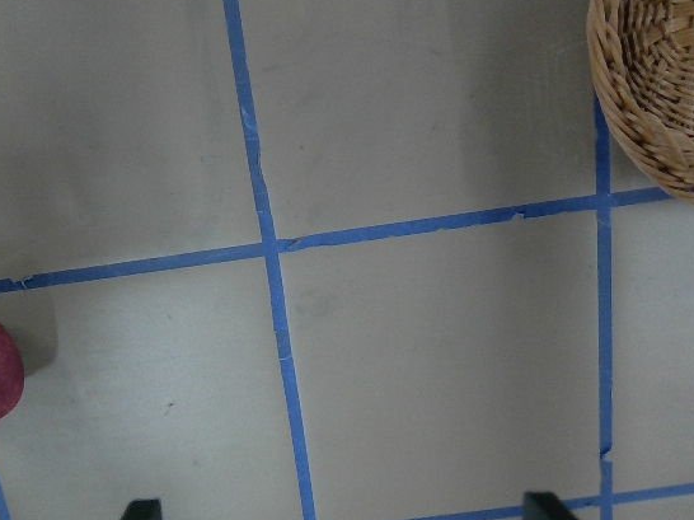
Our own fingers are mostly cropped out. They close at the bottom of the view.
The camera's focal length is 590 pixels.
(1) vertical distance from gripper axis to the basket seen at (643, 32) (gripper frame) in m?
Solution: up: 0.203 metres
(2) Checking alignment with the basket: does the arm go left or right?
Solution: right
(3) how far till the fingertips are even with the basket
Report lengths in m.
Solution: 0.234 metres
